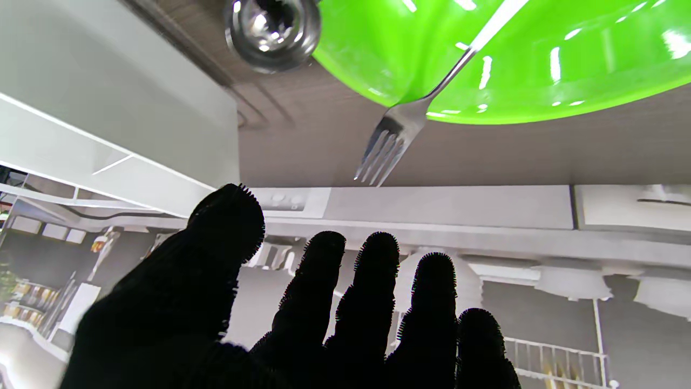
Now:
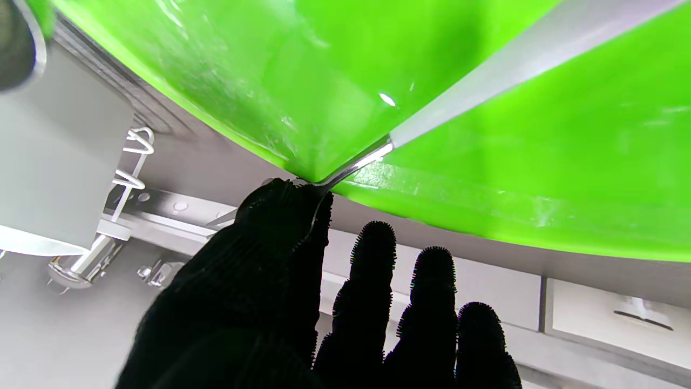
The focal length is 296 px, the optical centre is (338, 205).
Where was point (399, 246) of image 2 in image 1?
[441, 188]
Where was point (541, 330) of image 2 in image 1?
[576, 228]
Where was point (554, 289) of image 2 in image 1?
[583, 193]
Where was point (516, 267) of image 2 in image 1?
[546, 182]
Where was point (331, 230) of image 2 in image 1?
[378, 188]
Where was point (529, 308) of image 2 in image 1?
[563, 212]
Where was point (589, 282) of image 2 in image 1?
[611, 180]
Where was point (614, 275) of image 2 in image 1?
[630, 166]
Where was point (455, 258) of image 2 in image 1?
[492, 187]
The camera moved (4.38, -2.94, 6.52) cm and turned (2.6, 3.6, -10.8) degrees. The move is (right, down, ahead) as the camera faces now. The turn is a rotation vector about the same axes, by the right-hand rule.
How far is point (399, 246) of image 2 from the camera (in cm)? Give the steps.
Match in image 1: (441, 188)
Lens distortion: small
With the camera's turn undone = (441, 188) rotated by (-2.6, -3.6, 10.8) degrees = (421, 219)
Shift in y = 219 - 246 = -27 px
Pixels from centre = 219 - 205 = 14 px
Depth = (focal length * move down - pixels from centre * move ahead) / shift = (296 * (-2.94) - 14 * 6.52) / (-27) = (-870.24 - 91.28) / (-27) = -961.52 / (-27) = 35.6 cm
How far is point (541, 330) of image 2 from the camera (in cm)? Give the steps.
Match in image 1: (576, 228)
Lens distortion: small
With the camera's turn undone = (576, 228) rotated by (-2.6, -3.6, 10.8) degrees = (539, 281)
Shift in y = 281 - 330 = -49 px
Pixels from centre = 281 - 205 = 76 px
Depth = (focal length * move down - pixels from centre * move ahead) / shift = (296 * (-2.94) - 76 * 6.52) / (-49) = (-870.24 - 495.52) / (-49) = -1365.76 / (-49) = 27.9 cm
